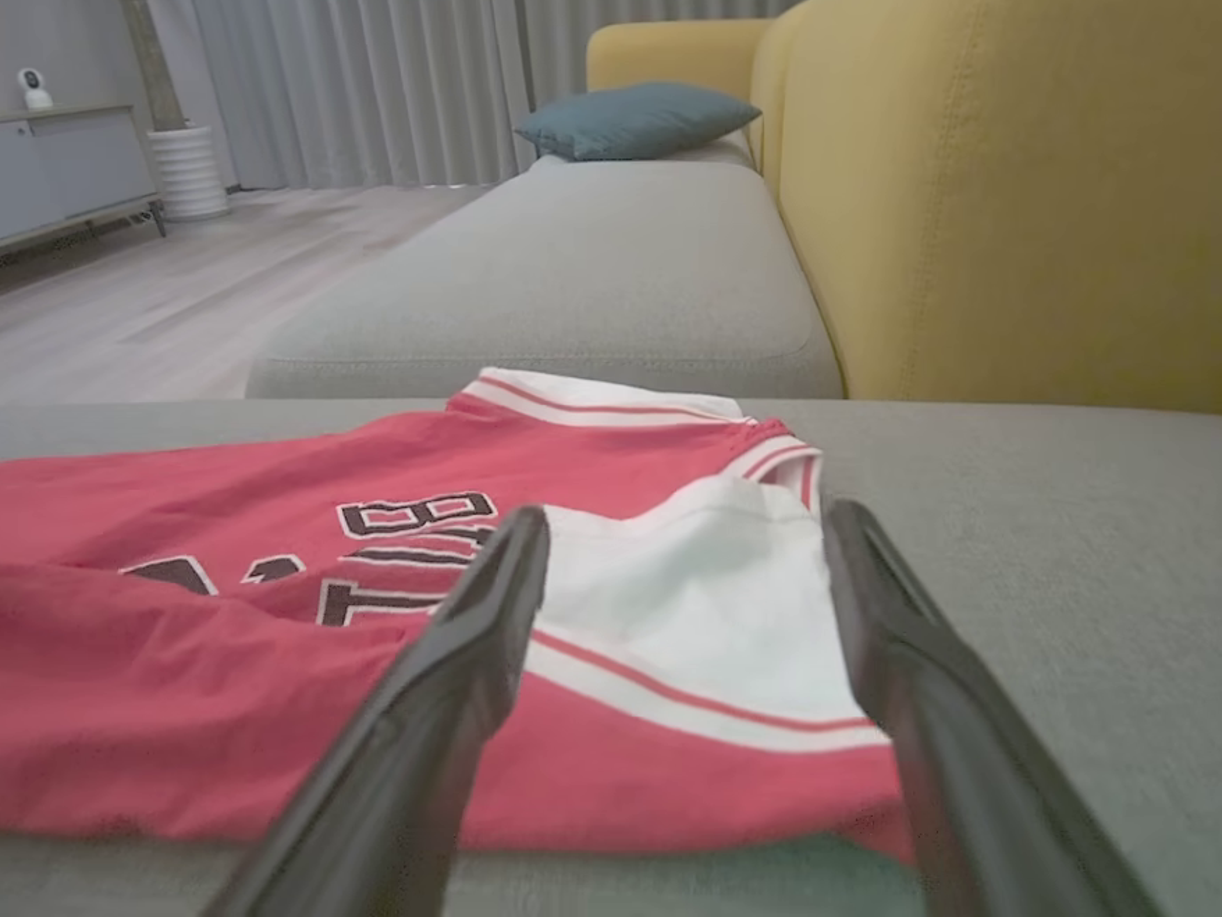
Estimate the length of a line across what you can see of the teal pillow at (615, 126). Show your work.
Physical size ~ 55.3 cm
Edges: (529, 141), (746, 104)
Apparent size = sqrt((746 - 529)**2 + (141 - 104)**2) = 220 px
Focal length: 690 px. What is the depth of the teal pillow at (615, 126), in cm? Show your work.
Distance from the camera = focal length * physical size / apparent size = 690 * 55.3 / 220 = 173.4 cm
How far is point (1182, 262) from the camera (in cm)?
46.7
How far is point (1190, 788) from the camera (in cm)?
18.9
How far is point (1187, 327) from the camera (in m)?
0.492
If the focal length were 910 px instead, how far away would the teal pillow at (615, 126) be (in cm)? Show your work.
Distance from the camera = focal length * physical size / apparent size = 910 * 55.3 / 220 = 228.7 cm
